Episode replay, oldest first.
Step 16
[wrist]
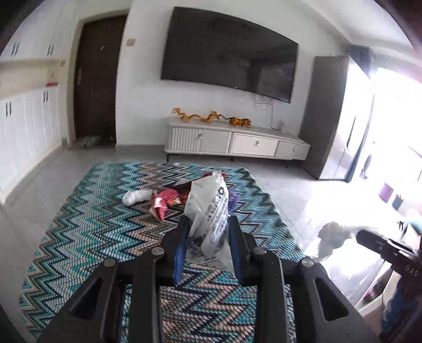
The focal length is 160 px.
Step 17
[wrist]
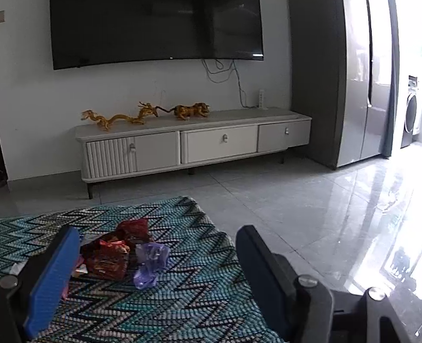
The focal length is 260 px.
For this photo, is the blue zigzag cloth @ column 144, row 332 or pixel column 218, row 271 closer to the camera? blue zigzag cloth @ column 144, row 332
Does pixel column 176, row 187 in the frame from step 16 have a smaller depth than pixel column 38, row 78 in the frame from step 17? yes
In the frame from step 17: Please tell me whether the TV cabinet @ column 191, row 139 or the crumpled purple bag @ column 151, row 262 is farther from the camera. TV cabinet
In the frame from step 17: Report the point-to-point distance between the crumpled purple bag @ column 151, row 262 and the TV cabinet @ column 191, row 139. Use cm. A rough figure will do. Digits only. 136
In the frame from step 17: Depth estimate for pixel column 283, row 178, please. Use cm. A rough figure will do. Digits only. 192
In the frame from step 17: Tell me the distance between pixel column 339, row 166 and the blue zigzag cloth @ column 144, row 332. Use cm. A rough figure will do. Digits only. 220
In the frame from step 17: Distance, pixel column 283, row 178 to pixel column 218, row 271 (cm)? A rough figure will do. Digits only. 159
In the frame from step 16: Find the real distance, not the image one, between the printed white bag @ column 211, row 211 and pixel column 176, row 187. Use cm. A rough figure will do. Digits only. 32
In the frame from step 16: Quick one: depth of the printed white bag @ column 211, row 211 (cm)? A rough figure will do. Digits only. 10
